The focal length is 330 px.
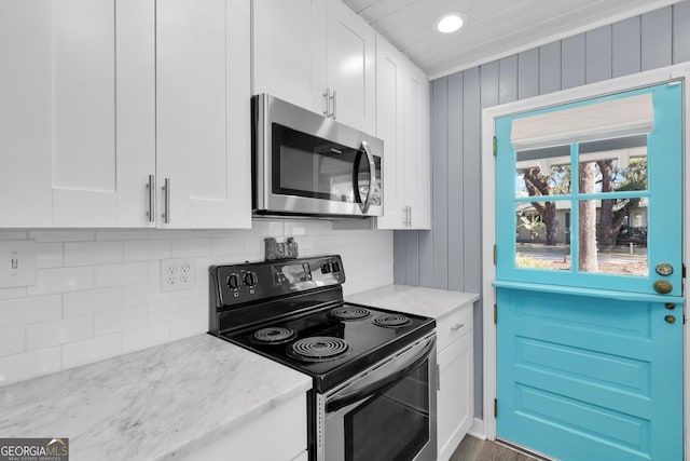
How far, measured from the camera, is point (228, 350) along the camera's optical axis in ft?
3.99

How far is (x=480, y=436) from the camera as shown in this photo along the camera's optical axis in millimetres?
2133

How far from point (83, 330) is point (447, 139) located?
7.26 feet

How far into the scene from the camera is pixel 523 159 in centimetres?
204

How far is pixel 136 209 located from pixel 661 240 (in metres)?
2.25

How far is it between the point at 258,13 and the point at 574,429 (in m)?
2.58

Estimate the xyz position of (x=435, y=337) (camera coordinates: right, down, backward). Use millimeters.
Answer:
(438, 519, -1618)

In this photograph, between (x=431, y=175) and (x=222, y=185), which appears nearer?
(x=222, y=185)

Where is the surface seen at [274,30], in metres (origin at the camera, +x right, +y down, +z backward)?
(-0.27, -0.76, -1.27)

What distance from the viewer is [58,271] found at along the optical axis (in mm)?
1051

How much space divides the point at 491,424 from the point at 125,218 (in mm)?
2314

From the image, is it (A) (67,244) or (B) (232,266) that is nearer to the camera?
(A) (67,244)

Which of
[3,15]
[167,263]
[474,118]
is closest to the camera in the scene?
[3,15]

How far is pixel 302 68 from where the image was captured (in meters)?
1.38

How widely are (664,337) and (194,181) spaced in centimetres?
223

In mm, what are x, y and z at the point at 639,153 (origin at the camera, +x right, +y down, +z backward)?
(1504, -390, -1696)

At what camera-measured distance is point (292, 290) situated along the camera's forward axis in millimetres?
1648

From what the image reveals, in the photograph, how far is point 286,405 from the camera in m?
0.94

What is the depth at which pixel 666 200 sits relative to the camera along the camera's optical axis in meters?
1.61

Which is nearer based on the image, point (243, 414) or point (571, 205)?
point (243, 414)

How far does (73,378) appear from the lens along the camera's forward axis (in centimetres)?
100

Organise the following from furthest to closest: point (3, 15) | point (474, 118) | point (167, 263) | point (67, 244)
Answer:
point (474, 118) → point (167, 263) → point (67, 244) → point (3, 15)

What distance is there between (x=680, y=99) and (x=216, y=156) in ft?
6.93
